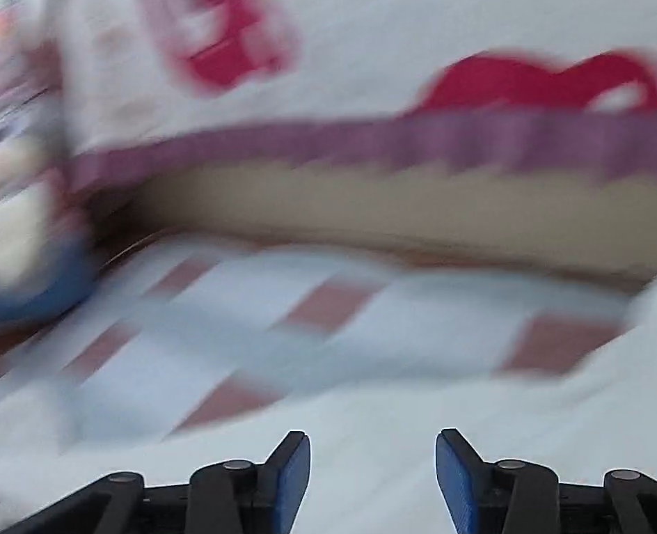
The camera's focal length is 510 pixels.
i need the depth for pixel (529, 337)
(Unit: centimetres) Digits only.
31.9
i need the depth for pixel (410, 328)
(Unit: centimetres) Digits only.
37.3
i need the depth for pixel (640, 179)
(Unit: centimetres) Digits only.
29.1
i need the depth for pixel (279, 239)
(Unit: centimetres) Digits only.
58.4
